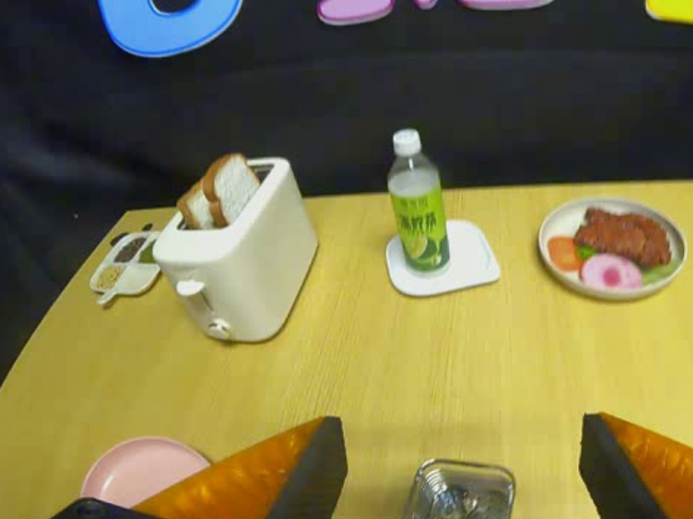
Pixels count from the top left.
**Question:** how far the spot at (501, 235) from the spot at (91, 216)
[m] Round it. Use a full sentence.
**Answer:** Measured in 3D, the distance from the spot at (501, 235) to the spot at (91, 216) is 0.98 meters.

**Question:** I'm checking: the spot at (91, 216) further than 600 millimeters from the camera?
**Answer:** Yes.

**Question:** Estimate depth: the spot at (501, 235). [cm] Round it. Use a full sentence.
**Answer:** The spot at (501, 235) has a depth from the camera of 66 centimeters.

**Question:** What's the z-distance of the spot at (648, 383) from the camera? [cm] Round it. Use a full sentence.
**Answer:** The spot at (648, 383) lies at roughly 39 centimeters from the camera.

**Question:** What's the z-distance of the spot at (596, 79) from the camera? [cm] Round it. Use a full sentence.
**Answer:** The distance from the camera to the spot at (596, 79) is 65 centimeters.

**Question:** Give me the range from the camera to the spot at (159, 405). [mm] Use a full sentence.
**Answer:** Relative to the camera, the spot at (159, 405) sits at a depth of 565 millimeters.

